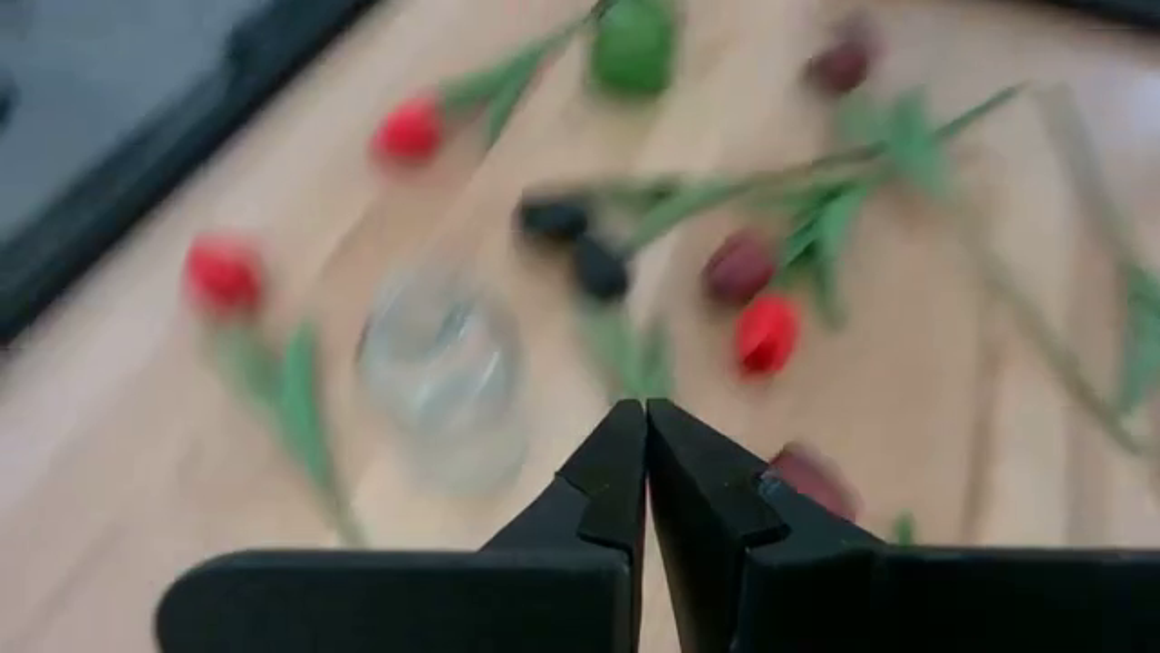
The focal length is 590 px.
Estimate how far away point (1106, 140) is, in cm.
44.1
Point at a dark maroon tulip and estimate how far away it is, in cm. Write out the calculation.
Position in the image: (738, 269)
Edge pixels: (710, 297), (767, 241)
Size in the image = √((767 - 710)² + (297 - 241)²) = 80 px
Real size ≈ 4.6 cm
Distance = focal length · real size / size in the image = 590 · 4.6 / 80 = 33.9 cm
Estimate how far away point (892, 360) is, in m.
0.340
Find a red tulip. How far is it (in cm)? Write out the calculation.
Position in the image: (767, 323)
Edge pixels: (736, 333), (796, 333)
Size in the image = 796 - 736 = 60 px
Real size ≈ 3.1 cm
Distance = focal length · real size / size in the image = 590 · 3.1 / 60 = 30.5 cm
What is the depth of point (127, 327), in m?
0.322
